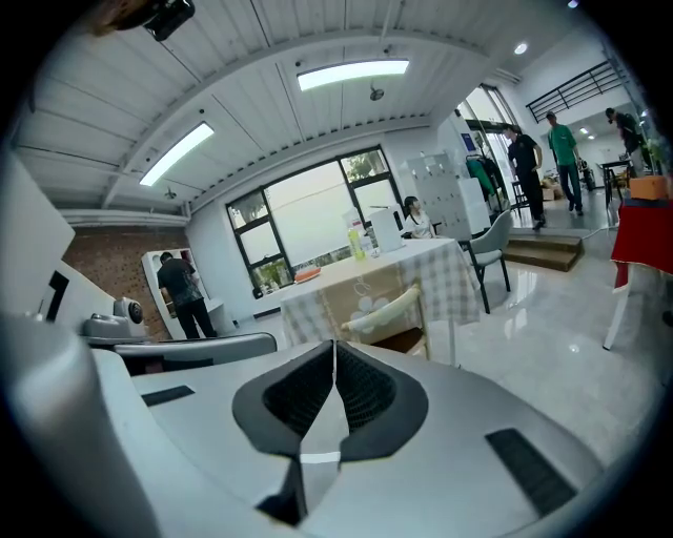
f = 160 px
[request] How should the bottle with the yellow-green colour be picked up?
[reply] Grip its sides gently, keeping it upright.
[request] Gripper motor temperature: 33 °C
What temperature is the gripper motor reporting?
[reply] The gripper motor is reporting 33 °C.
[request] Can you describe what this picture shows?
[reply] A wide-angle view past a gripper's dark fingers shows a bright room with a cloth-covered table, chairs, large windows and several people in the background.
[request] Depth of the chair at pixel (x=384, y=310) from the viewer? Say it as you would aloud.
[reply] forty-eight centimetres
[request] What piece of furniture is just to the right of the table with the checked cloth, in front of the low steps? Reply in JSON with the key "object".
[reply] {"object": "chair"}
